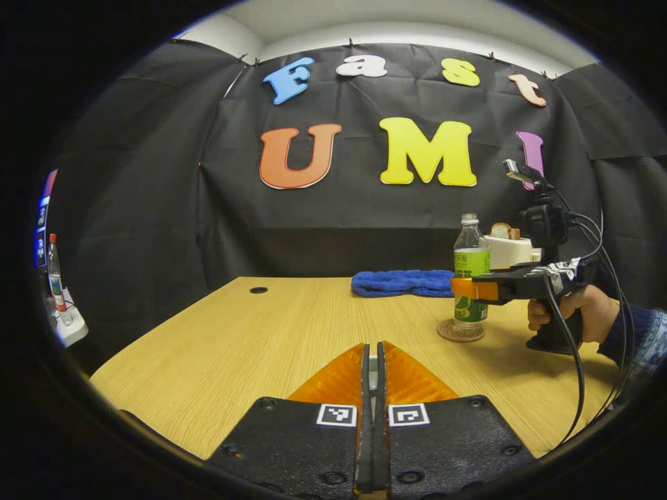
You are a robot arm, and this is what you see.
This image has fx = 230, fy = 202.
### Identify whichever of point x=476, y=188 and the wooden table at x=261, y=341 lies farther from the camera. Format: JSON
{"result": "point x=476, y=188"}

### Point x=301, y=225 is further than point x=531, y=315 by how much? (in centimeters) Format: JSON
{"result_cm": 53.8}

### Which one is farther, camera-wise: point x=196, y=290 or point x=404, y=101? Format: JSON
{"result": "point x=196, y=290"}

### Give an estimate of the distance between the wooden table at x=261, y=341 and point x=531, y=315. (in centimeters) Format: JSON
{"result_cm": 39.8}

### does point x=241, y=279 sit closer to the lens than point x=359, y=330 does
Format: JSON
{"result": false}

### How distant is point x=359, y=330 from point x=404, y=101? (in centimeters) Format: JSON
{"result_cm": 86.4}

